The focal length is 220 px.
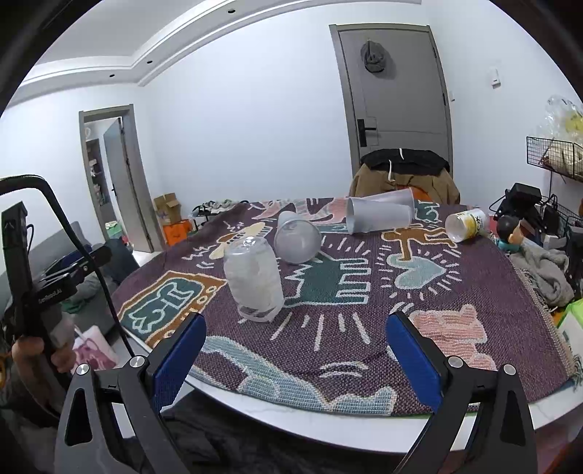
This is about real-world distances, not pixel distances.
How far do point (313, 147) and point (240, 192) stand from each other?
86.4 cm

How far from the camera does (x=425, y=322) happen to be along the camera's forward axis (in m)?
0.231

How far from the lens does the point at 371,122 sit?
1510 mm

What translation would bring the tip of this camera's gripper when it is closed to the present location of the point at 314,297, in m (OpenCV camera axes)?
(0.027, 0.033, 0.195)

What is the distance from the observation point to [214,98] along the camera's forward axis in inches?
68.69

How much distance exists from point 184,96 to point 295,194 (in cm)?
168.9

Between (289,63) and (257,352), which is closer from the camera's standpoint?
(257,352)

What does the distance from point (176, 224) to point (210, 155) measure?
3.197ft

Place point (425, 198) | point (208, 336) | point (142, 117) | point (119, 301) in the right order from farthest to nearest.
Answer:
point (142, 117), point (425, 198), point (119, 301), point (208, 336)

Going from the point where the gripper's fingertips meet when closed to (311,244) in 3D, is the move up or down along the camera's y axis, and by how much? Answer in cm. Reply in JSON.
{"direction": "up", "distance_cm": 4.8}

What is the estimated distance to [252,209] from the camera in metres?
0.755

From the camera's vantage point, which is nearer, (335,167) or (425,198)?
(425,198)

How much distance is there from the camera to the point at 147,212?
2447 mm

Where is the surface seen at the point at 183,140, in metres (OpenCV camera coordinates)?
(-1.238, -1.216, 2.056)

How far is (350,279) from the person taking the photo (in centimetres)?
35.3

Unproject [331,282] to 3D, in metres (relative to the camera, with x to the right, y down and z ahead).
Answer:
(0.058, 0.051, 0.355)

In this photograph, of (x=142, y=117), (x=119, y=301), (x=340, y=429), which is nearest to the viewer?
(x=340, y=429)

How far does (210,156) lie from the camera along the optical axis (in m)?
2.069

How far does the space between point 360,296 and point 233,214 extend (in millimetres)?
526

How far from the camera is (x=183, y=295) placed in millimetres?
372

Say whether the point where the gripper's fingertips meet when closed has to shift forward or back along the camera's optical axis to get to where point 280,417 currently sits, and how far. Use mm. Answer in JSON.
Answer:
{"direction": "forward", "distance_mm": 42}

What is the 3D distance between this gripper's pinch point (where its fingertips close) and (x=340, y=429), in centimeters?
13.3

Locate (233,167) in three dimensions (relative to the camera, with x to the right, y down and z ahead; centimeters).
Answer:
(-60.7, -82.2, 205.1)

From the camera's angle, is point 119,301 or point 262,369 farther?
point 119,301

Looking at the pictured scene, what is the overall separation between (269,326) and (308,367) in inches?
3.33

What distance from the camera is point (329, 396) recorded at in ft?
0.587

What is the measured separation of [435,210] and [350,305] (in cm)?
44.8
